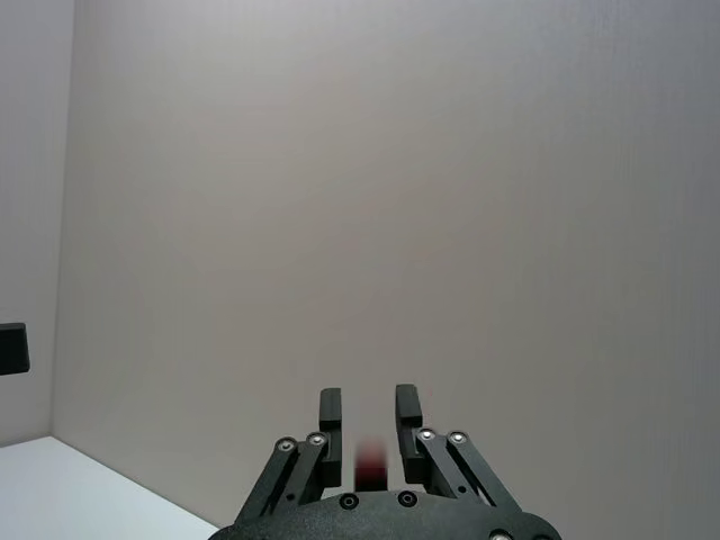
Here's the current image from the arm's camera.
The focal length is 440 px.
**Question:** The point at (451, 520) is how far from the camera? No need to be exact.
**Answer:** roughly 10 centimeters

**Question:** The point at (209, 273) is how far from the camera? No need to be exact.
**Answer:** roughly 54 centimeters

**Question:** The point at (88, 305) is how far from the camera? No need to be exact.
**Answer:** roughly 71 centimeters

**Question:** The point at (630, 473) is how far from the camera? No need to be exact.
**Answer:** roughly 30 centimeters

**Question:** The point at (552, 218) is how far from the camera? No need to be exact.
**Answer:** roughly 33 centimeters

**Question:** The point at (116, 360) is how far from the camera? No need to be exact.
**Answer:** roughly 65 centimeters

